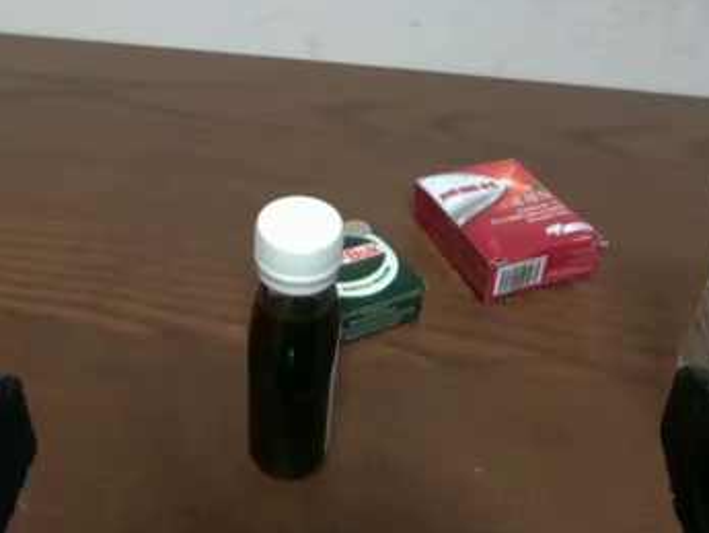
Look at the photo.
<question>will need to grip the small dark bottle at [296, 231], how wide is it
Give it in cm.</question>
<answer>Roughly 3.0 cm.</answer>
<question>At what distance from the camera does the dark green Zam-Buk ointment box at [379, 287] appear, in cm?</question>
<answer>Roughly 32.3 cm.</answer>
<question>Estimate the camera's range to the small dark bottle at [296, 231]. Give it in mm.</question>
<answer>Roughly 214 mm.</answer>
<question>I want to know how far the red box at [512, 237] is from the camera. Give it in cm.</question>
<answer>Roughly 35.3 cm.</answer>
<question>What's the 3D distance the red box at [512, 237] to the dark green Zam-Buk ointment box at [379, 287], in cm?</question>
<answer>Roughly 8.1 cm.</answer>
